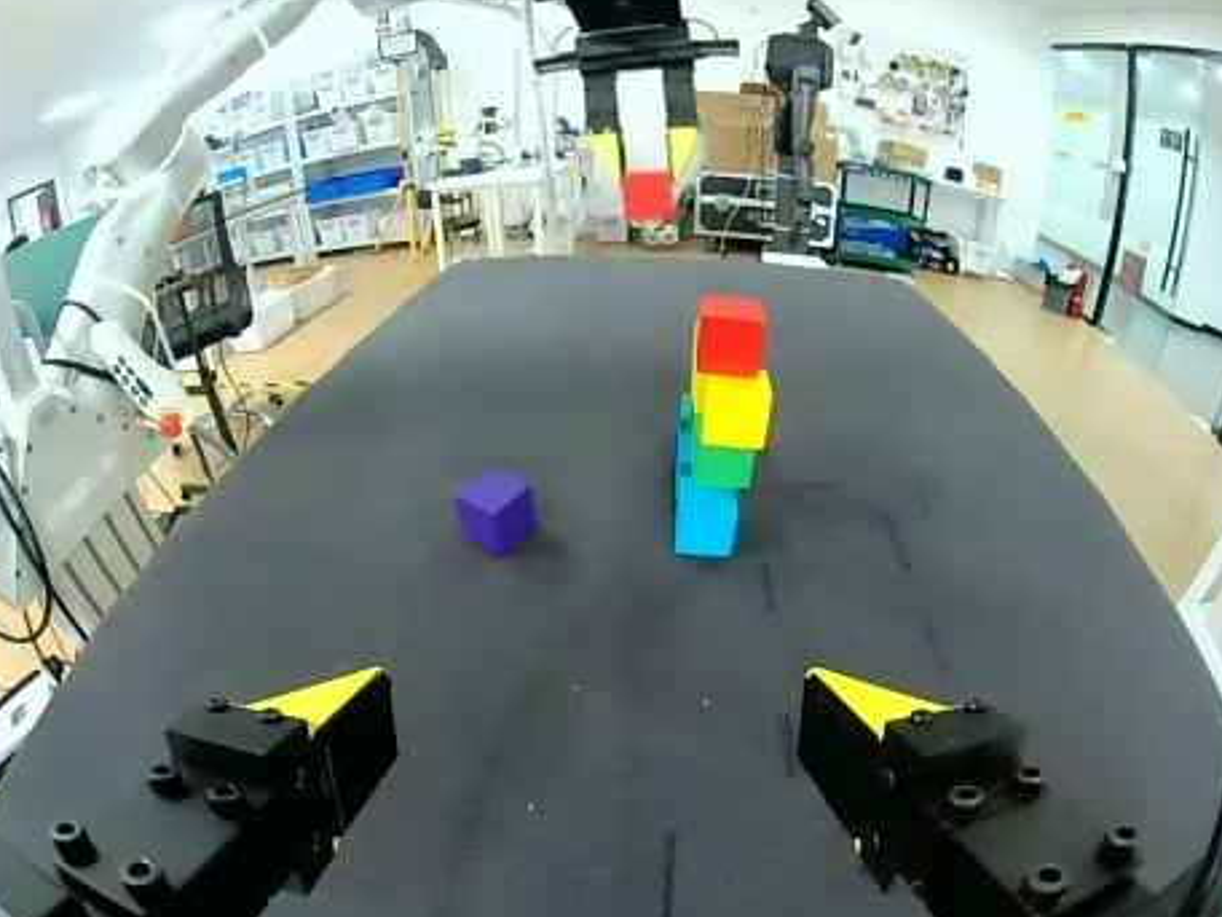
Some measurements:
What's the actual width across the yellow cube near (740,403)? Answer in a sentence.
To fit around the yellow cube near (740,403), the fingers should spread 34 millimetres.

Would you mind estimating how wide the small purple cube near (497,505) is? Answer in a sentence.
The physical width of the small purple cube near (497,505) comes out to 39 millimetres.

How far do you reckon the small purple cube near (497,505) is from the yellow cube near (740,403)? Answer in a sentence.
distance from the small purple cube near (497,505) to the yellow cube near (740,403) is roughly 130 millimetres

